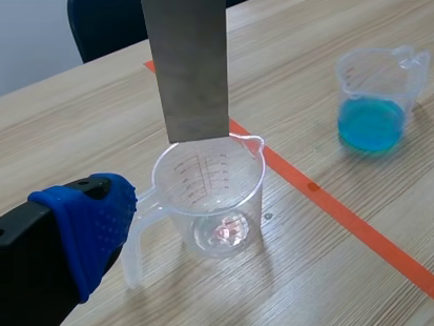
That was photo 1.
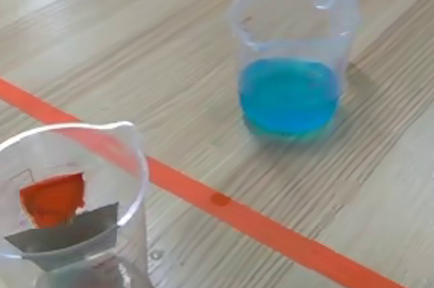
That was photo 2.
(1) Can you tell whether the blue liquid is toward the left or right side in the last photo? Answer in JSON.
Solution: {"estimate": "right"}
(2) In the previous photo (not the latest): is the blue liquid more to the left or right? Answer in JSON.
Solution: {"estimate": "right"}
